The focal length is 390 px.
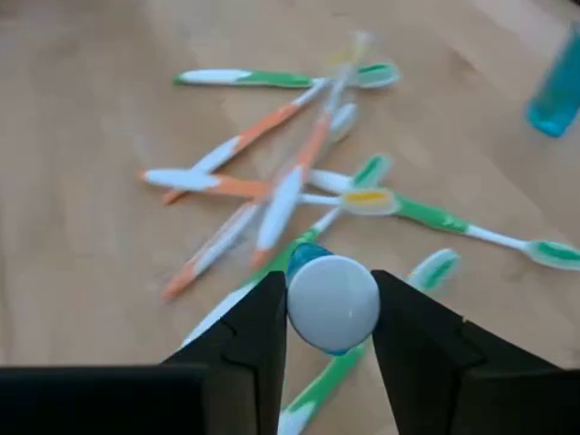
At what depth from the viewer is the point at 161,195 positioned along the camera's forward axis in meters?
0.280

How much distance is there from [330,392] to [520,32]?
31.5cm

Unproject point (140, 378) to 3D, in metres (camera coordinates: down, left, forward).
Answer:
(0.014, 0.013, 0.035)

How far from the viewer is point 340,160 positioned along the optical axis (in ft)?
0.908

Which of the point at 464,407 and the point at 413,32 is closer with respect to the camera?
the point at 464,407

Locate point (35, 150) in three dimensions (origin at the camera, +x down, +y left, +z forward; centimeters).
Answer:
(-5.5, 20.7, 31.6)

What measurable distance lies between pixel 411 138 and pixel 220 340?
24.7cm

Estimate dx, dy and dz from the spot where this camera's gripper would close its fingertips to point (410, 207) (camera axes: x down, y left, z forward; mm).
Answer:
(-26, -65, 137)

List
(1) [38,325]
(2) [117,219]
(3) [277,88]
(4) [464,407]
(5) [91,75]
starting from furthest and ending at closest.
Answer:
(5) [91,75] → (3) [277,88] → (2) [117,219] → (1) [38,325] → (4) [464,407]

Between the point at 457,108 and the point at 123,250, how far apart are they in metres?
0.258

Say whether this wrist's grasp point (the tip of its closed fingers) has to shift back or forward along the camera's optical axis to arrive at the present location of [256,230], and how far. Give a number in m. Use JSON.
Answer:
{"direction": "forward", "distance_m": 0.145}

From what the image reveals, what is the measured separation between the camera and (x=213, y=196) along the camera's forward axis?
0.274m

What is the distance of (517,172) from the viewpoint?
257 millimetres

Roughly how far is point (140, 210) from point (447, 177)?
212 millimetres

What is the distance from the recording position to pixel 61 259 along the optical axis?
0.868 ft

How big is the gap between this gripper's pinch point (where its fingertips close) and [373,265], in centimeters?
13.5

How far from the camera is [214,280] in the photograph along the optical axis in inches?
9.57

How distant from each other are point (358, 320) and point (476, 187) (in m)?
0.199

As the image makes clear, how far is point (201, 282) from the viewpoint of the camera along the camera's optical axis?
0.244 m

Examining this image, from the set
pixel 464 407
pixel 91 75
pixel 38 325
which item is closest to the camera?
pixel 464 407

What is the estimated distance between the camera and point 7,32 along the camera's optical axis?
40.0 cm

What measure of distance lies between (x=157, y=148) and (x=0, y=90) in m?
0.185

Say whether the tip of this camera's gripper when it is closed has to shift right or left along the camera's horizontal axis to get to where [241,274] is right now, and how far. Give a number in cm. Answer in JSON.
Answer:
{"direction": "left", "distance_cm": 4.1}

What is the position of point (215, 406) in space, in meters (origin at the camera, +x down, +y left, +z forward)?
(0.018, 0.007, 0.038)

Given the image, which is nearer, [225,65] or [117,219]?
[117,219]

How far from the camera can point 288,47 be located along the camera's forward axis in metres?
0.339
